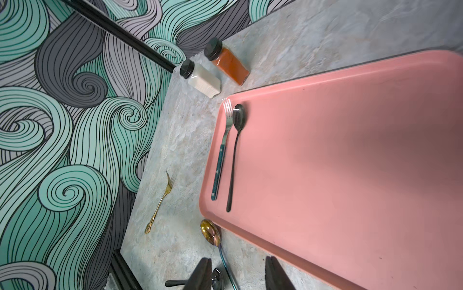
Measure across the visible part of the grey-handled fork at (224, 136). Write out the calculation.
Actual size: about 17.5 cm
Edge pixels: (219, 182), (229, 99)
Size in the image = sqrt((229 - 219)^2 + (182 - 99)^2) = 84 px
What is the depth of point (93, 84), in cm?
56.6
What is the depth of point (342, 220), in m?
0.20
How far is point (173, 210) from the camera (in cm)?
43.7
